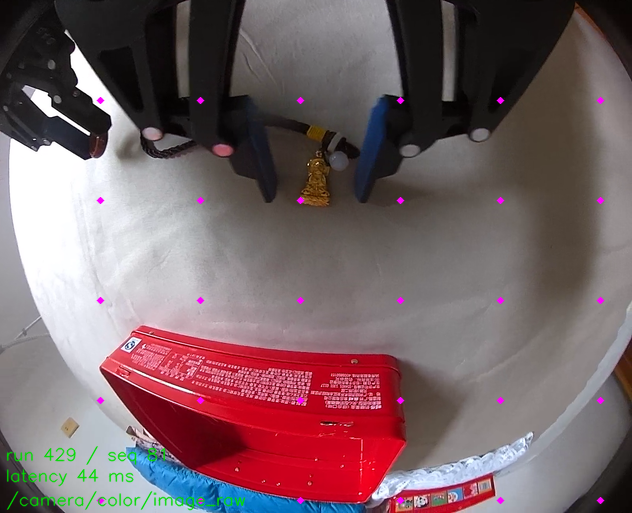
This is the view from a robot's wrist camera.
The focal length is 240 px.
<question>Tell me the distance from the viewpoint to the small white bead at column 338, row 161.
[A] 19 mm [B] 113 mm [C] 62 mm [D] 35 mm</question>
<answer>B</answer>
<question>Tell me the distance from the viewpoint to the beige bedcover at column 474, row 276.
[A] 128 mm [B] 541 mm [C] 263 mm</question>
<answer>A</answer>
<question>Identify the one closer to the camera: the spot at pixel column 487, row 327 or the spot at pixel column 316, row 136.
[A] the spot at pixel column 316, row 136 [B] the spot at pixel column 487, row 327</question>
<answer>A</answer>
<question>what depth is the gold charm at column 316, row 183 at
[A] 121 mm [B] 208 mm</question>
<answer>A</answer>
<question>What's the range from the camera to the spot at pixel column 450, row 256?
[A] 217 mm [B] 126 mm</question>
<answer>B</answer>
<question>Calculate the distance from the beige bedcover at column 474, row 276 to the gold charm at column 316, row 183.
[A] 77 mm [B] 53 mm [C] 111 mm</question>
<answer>C</answer>
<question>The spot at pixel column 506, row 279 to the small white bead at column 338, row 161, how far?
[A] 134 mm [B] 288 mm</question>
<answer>A</answer>
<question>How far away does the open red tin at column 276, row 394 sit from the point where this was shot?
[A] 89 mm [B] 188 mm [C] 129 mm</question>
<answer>C</answer>
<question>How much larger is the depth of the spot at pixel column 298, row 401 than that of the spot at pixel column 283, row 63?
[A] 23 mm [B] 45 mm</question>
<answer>A</answer>
